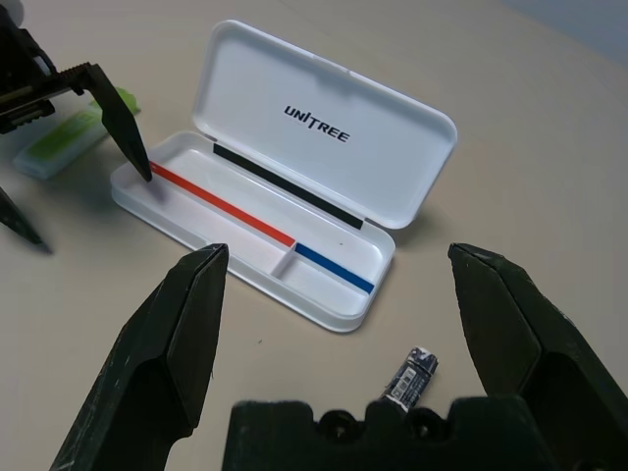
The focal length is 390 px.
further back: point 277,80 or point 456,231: Point 456,231.
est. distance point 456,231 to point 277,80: 18.9 centimetres.
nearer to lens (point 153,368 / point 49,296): Point 153,368.
